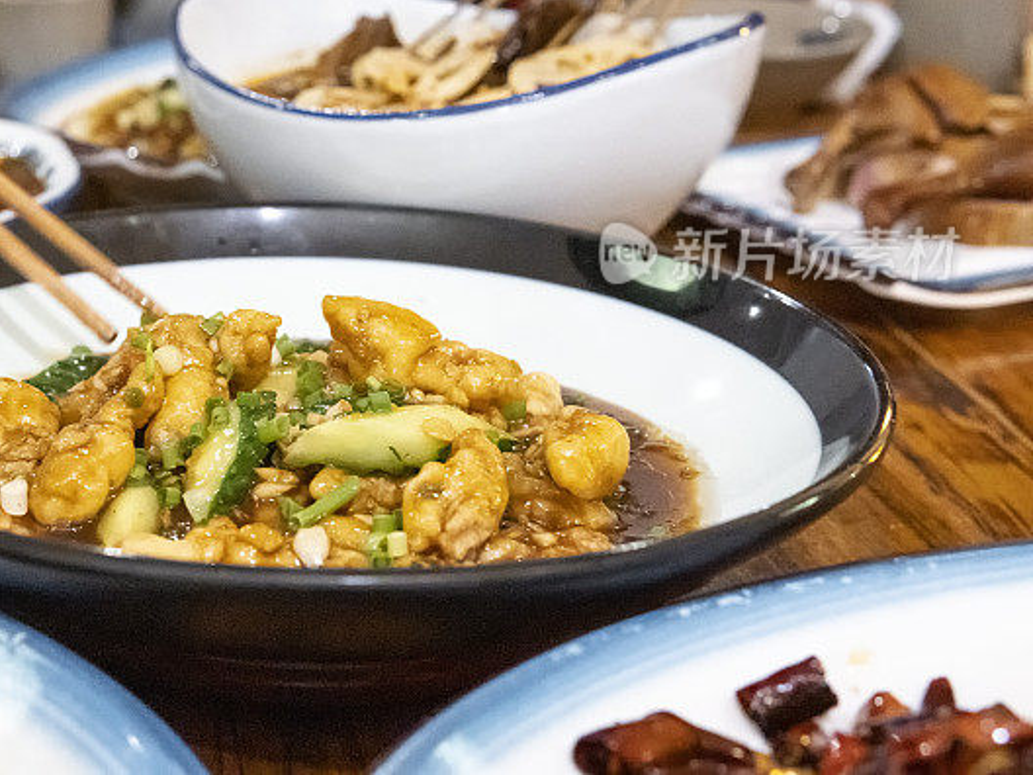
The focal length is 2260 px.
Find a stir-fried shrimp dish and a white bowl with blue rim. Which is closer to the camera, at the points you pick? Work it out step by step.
Stir-fried shrimp dish: pixel (292, 449), depth ≈ 61.8 cm
White bowl with blue rim: pixel (456, 147), depth ≈ 75.0 cm
Compare the depths: 61.8 < 75.0
Closer: stir-fried shrimp dish
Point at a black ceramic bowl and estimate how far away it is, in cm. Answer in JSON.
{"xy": [312, 605], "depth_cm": 52.9}
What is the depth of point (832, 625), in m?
0.557
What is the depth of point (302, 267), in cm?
73.3
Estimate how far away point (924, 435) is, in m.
0.726
